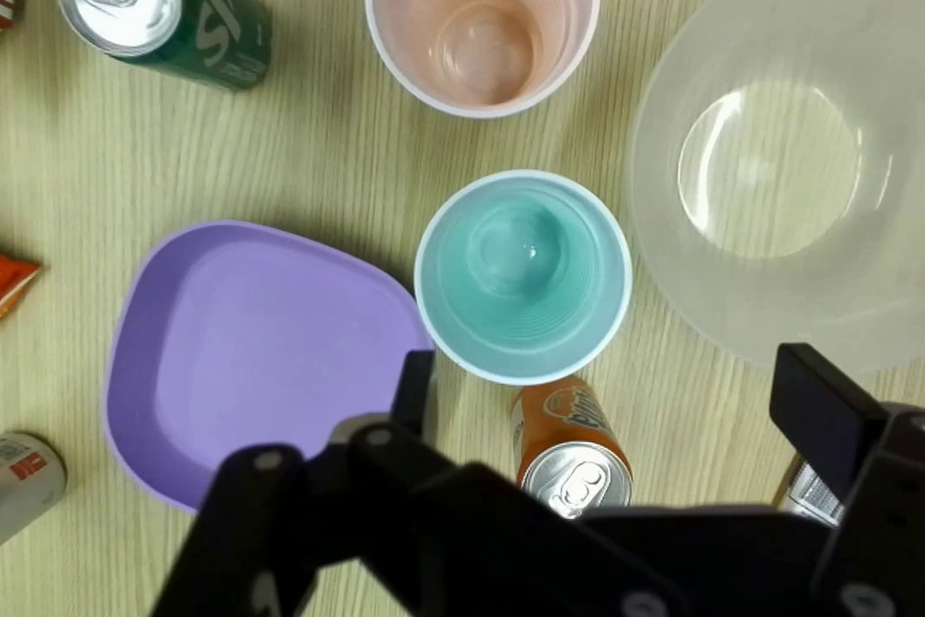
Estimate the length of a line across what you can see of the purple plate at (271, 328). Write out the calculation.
Actual span ≈ 19.4 cm
Opposite edges: (103, 408), (392, 278)
Span in pixels = √((392 - 103)² + (408 - 278)²) = 317 px
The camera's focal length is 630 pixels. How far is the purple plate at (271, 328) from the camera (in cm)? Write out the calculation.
Distance from the camera = focal length × actual span / span in pixels = 630 × 19.4 / 317 = 38.6 cm
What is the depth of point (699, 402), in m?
0.40
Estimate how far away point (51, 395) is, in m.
0.41
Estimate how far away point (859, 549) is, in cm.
7.9
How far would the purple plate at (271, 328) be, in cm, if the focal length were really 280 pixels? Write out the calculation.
Distance from the camera = focal length × actual span / span in pixels = 280 × 19.4 / 317 = 17.1 cm
